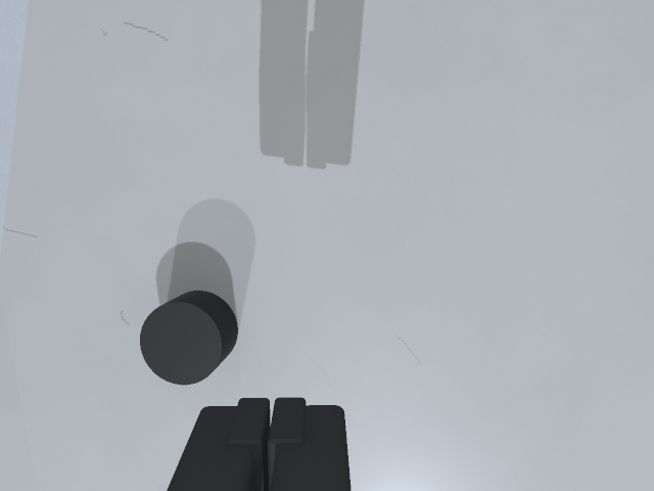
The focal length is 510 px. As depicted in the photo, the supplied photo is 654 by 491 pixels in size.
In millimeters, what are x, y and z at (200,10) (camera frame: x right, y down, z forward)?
(-43, -79, 172)

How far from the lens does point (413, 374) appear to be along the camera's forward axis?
7.01 inches

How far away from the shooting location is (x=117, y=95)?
179mm

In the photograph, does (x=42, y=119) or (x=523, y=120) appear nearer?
(x=523, y=120)

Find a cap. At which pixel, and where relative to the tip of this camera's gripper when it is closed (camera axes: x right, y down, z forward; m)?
[188,337], offset (-0.035, -0.013, 0.062)

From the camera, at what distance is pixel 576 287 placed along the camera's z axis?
0.550ft

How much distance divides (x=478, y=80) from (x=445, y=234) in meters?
0.051

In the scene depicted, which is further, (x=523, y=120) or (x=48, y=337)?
(x=48, y=337)

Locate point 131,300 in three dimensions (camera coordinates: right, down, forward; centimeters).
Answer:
(-7.2, 2.0, 18.8)

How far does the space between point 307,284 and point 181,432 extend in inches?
2.97

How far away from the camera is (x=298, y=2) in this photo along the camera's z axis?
0.167 meters

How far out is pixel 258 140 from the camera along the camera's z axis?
0.175 meters

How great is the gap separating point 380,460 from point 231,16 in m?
0.164

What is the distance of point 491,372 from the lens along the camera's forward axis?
6.88 inches

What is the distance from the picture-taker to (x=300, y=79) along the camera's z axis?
17.0cm

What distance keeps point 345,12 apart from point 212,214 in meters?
0.081

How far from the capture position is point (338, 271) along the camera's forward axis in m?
0.177
